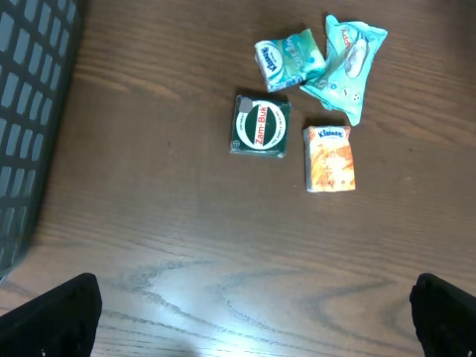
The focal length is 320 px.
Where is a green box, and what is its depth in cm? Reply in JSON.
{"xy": [263, 114], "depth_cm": 36.2}
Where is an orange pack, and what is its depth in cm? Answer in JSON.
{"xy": [328, 152], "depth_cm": 35.7}
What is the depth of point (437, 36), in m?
0.416
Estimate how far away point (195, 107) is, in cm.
38.0
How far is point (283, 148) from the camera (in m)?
0.364
